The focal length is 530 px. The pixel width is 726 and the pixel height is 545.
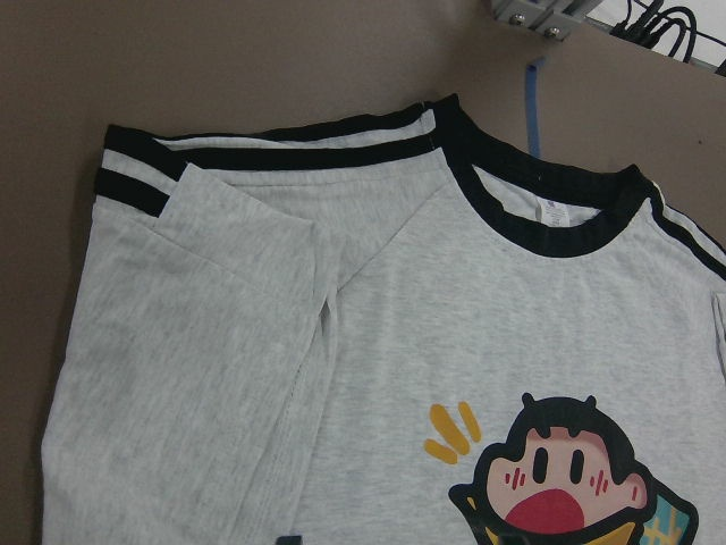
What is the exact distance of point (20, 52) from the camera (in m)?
0.250

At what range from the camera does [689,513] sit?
34.5 cm

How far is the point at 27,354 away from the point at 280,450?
4.66 inches

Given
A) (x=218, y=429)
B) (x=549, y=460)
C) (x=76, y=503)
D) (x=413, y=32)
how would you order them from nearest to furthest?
1. (x=76, y=503)
2. (x=218, y=429)
3. (x=549, y=460)
4. (x=413, y=32)

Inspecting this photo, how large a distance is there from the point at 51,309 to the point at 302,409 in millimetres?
122

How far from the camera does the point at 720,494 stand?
36.1 centimetres

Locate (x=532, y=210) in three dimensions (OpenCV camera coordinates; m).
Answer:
(0.113, -0.043, 0.353)

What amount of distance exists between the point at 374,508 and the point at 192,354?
118 mm

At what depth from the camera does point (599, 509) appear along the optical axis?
319 mm

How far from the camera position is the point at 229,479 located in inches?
9.49

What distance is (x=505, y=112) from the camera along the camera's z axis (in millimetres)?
366

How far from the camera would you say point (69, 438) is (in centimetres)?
22.0

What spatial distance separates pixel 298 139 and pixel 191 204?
0.244 ft

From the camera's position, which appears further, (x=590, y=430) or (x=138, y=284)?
(x=590, y=430)

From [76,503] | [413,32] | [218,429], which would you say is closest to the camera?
[76,503]

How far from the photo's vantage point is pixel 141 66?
0.895ft

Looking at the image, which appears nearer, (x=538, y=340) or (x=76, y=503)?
(x=76, y=503)

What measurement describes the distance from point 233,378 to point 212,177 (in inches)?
3.96

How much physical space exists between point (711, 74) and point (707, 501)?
0.370 m

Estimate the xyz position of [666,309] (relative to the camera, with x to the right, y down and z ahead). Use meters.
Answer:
(0.219, 0.024, 0.381)

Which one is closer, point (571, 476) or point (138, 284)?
point (138, 284)

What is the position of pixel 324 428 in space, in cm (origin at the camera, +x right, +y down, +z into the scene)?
(-1.9, 7.7, 26.4)

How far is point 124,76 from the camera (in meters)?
0.268
